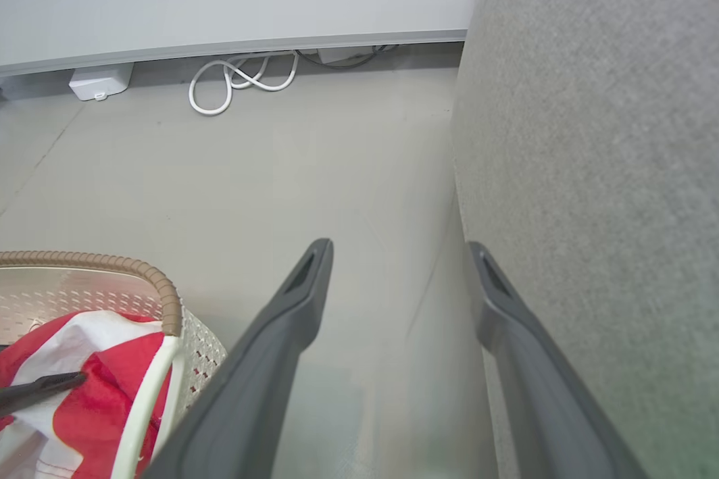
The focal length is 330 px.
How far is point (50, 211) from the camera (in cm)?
46.4
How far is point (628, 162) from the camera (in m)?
0.100
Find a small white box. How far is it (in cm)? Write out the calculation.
Pixel: (100, 82)
Endpoints: (70, 87), (129, 80)
Apparent size = √((129 - 70)² + (87 - 80)²) = 59 px
Real size ≈ 10.1 cm
Depth = focal length · real size / apparent size = 330 · 10.1 / 59 = 56.5 cm
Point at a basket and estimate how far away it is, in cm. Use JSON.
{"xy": [160, 284], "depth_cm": 23.2}
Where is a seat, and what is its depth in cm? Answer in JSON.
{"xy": [646, 196], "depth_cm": 9.4}
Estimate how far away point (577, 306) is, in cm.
11.7
